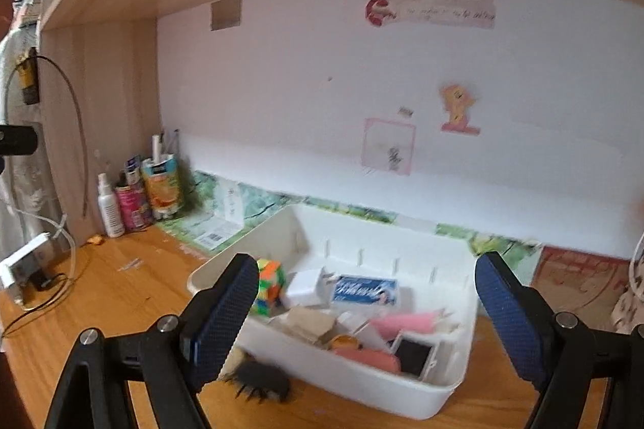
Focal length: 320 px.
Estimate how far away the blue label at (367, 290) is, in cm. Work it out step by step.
True size: about 8.4 cm
Edge pixels: (334, 288), (397, 293)
Apparent size = sqrt((397 - 334)^2 + (293 - 288)^2) = 63 px
Distance from the camera = focal length * true size / apparent size = 320 * 8.4 / 63 = 42.7 cm
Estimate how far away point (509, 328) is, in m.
0.077
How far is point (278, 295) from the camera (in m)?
0.390
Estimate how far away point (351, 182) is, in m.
0.470
